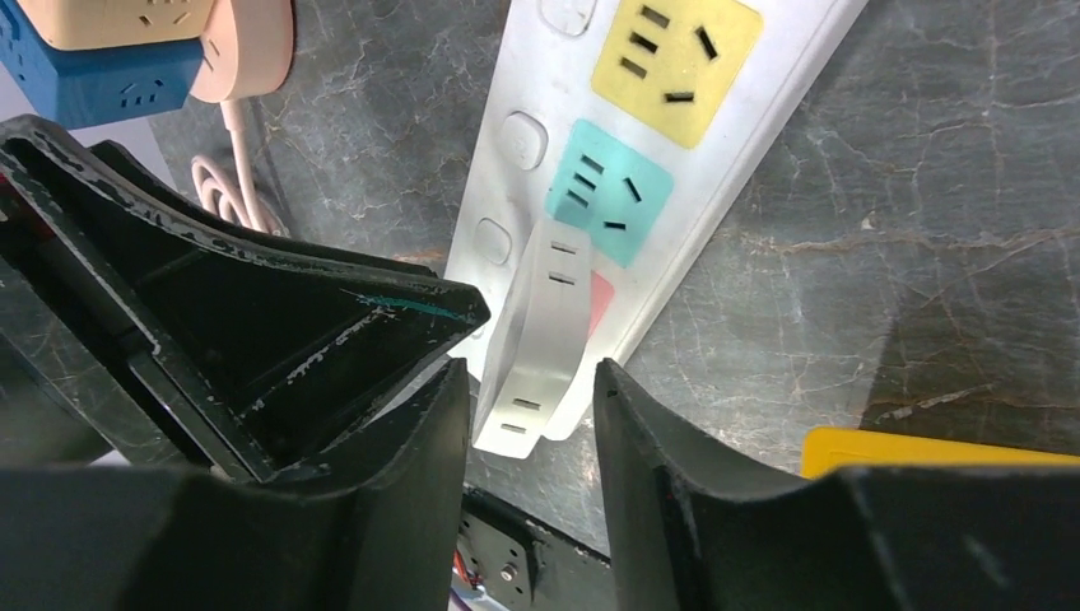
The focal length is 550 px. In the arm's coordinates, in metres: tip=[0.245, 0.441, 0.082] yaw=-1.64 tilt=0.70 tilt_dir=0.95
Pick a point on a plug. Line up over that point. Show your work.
Plug: pixel (545, 334)
Spot straight below the gripper: (531, 369)
Offset right in the image ≈ 0.008 m
Offset up in the image ≈ 0.017 m
Image right, in the arm's axes = (cos(yaw), sin(yaw)) = (cos(-1.64), sin(-1.64)) = (-0.069, -0.998)
Image up, in the arm's axes = (-sin(yaw), cos(yaw)) = (0.998, -0.069)
Move = offset right * image right + offset up * image up = 0.008 * (-0.069, -0.998) + 0.017 * (0.998, -0.069) = (0.016, -0.009) m
Goal = tip + move = (0.245, 0.441) + (0.016, -0.009) = (0.261, 0.432) m
Distance to move = sqrt(0.016^2 + (-0.009)^2) = 0.018 m
Lined up before moving (within 0.02 m)? 0.018 < 0.02, so yes
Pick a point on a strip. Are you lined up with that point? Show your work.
Strip: pixel (561, 153)
Spot straight below the gripper: (531, 369)
Offset right in the image ≈ -0.017 m (as if seen from straight overhead; perspective puts the point's pixel right of the landing spot)
Offset up in the image ≈ 0.047 m
Image right, in the arm's axes = (cos(yaw), sin(yaw)) = (cos(-1.64), sin(-1.64)) = (-0.069, -0.998)
Image up, in the arm's axes = (-sin(yaw), cos(yaw)) = (0.998, -0.069)
Move = offset right * image right + offset up * image up = -0.017 * (-0.069, -0.998) + 0.047 * (0.998, -0.069) = (0.048, 0.014) m
Goal = tip + move = (0.245, 0.441) + (0.048, 0.014) = (0.293, 0.455) m
Distance to move = sqrt(0.048^2 + 0.014^2) = 0.050 m
Lined up (within 0.02 m)? 0.050 >= 0.02, so no
